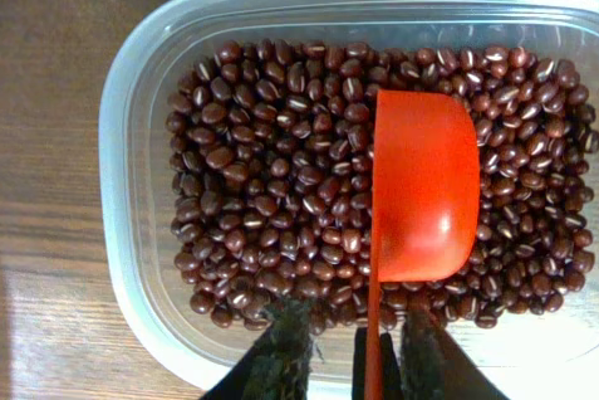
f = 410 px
How much more must the gripper move forward for its fingers to be level with the orange scoop?
[A] 6.4 centimeters
[B] 13.4 centimeters
[C] 28.0 centimeters
[D] 3.1 centimeters
-> D
How big is the sideways gap from the hand to the orange scoop, and which way, in cm?
-> 1.8 centimeters right
